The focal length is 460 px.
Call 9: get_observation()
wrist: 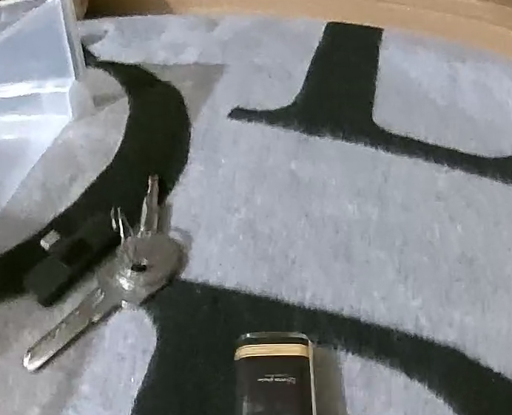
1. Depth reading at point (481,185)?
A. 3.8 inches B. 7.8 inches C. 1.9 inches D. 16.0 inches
B.
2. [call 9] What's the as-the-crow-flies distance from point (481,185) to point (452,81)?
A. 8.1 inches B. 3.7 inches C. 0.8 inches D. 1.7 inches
B.
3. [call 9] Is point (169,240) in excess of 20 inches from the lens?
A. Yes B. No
B.
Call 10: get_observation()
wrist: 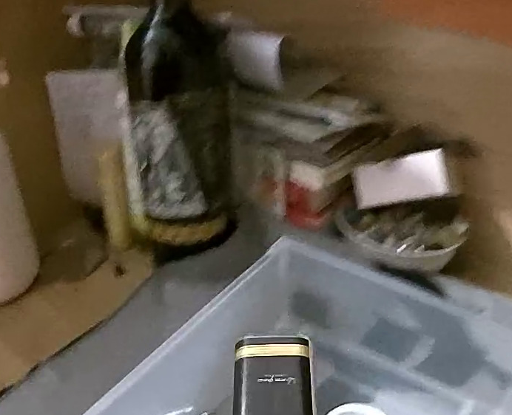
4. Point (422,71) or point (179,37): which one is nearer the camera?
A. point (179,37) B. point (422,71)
A.
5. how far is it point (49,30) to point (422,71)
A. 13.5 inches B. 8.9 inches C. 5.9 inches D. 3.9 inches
A.
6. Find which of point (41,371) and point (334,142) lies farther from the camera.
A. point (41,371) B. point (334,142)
B.
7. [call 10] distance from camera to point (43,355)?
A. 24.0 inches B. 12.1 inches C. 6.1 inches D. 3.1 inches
B.
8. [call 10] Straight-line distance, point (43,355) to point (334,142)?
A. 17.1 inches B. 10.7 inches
B.
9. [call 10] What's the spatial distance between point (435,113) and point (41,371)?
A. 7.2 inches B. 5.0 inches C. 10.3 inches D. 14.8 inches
D.
